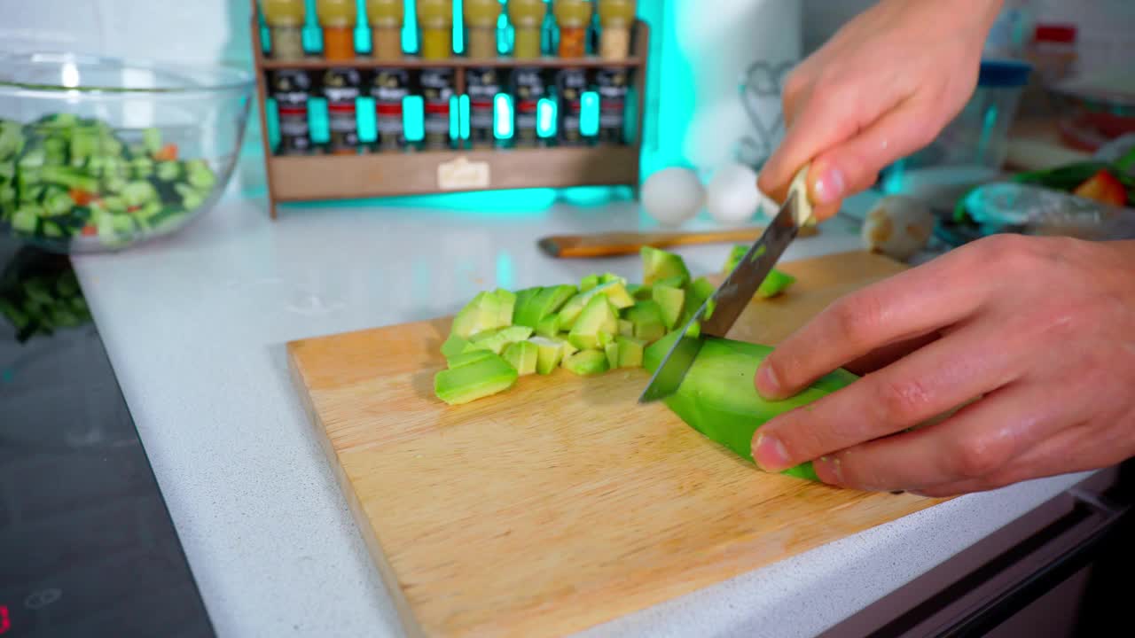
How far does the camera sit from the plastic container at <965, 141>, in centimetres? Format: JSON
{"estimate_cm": 93.6}
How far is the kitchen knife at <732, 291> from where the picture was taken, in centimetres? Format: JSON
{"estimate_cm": 60.6}
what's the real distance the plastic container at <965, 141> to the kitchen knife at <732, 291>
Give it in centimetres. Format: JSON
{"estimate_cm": 44.2}
